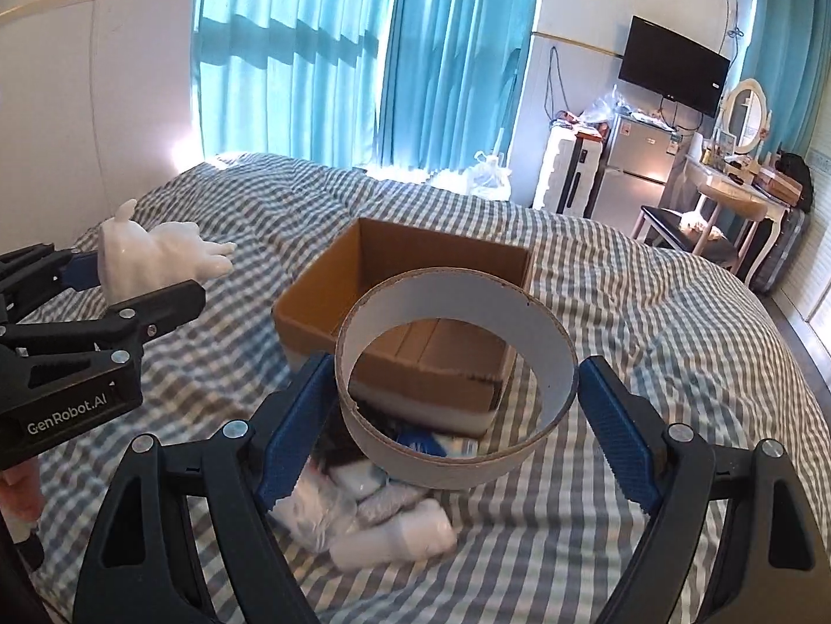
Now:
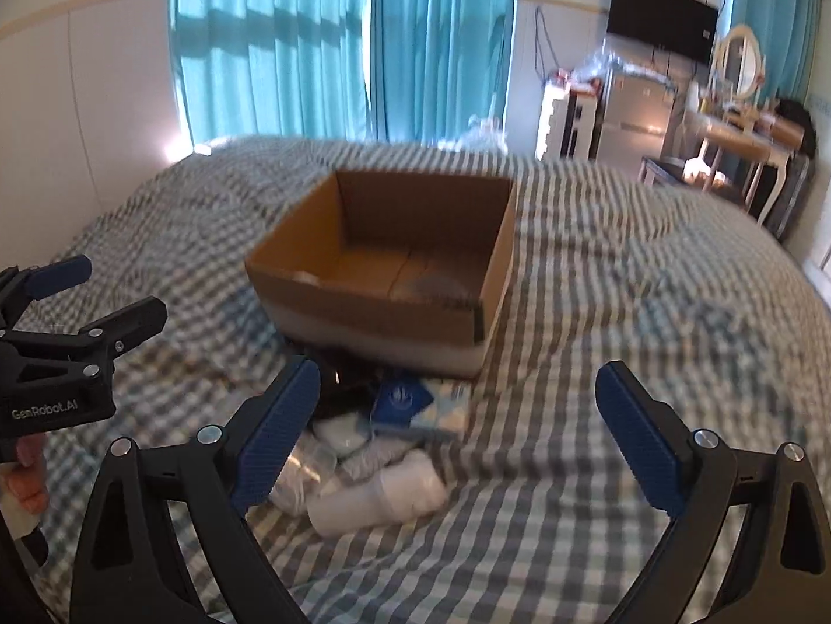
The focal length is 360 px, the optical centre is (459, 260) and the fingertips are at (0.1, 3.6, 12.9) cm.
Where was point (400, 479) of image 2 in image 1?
[415, 524]
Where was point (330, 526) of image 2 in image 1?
[349, 562]
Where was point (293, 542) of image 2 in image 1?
[312, 574]
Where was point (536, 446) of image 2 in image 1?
[536, 501]
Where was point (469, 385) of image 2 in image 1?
[476, 442]
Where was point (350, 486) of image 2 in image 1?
[367, 527]
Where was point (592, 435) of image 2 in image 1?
[584, 494]
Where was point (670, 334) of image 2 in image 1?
[657, 404]
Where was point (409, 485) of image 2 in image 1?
[424, 530]
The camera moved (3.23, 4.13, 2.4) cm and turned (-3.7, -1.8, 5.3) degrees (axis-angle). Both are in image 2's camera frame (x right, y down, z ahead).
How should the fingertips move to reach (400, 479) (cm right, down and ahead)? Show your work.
Match in image 1: (415, 524)
Lens distortion: too large to triangulate
Depth ≈ 20.8 cm
Right of the camera ≈ -4.0 cm
Down from the camera ≈ 14.7 cm
Offset = (right, down, depth) − fingertips = (-4.0, 14.7, 20.8) − (0.1, 3.6, 12.9) = (-4.1, 11.1, 7.9) cm
Between the fingers? no
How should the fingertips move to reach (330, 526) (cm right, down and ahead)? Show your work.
Match in image 1: (349, 562)
Lens distortion: too large to triangulate
Depth ≈ 18.8 cm
Right of the camera ≈ -8.9 cm
Down from the camera ≈ 18.5 cm
Offset = (right, down, depth) − fingertips = (-8.9, 18.5, 18.8) − (0.1, 3.6, 12.9) = (-9.0, 14.9, 5.9) cm
Between the fingers? no
